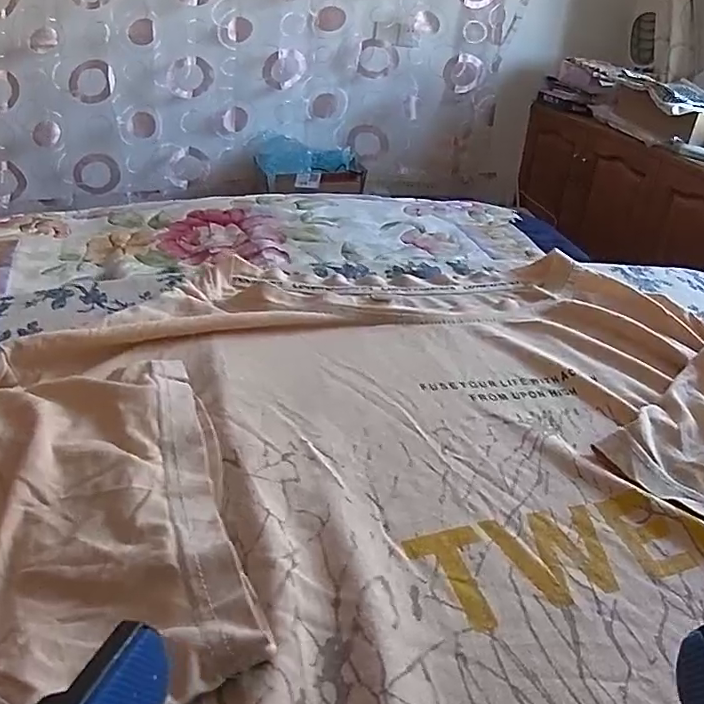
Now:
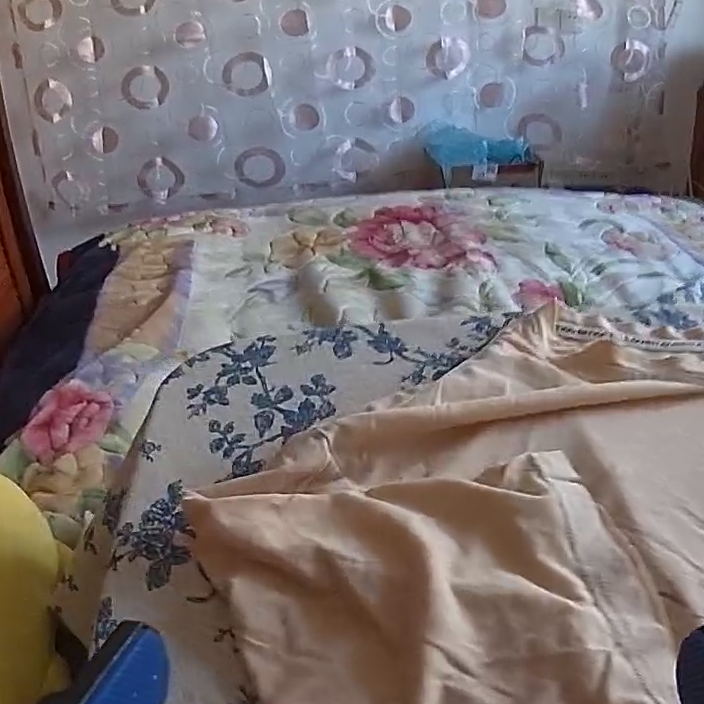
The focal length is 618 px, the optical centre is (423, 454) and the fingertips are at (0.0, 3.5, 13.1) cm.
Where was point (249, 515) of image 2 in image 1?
out of view
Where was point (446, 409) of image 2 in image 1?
[98, 332]
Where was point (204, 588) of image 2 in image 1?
out of view
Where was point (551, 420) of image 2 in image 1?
[189, 341]
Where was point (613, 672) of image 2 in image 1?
[147, 504]
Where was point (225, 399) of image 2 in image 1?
out of view
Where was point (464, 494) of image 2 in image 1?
[86, 386]
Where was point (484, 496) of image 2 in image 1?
[100, 387]
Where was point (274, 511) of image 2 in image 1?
out of view
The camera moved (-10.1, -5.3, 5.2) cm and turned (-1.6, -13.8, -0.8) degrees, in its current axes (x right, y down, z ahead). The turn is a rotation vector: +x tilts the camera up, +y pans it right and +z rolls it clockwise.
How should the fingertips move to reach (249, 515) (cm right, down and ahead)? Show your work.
Same point in image 1: out of view, so can't triangulate
Depth by eye ≈ 20.7 cm
Right of the camera ≈ -6.0 cm
Down from the camera ≈ 2.1 cm
Offset = (right, down, depth) − fingertips = (-6.0, 2.1, 20.7) − (0.0, 3.5, 13.1) = (-6.0, -1.4, 7.6) cm
Is that point where the fingertips would close? no
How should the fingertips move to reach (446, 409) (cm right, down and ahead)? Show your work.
Same point in image 1: (98, 332)
Lens distortion: too large to triangulate
Depth by eye ≈ 25.2 cm
Right of the camera = (x − centre x) × depth / focal length = (446 − 423) × 25.2 / 618 = 0.9 cm
Down from the camera = (y − centre y) × depth / focal length = (409 − 454) × 25.2 / 618 = -1.8 cm
Offset = (right, down, depth) − fingertips = (0.9, -1.8, 25.2) − (0.0, 3.5, 13.1) = (0.9, -5.3, 12.1) cm
Is that point where the fingertips would close? no
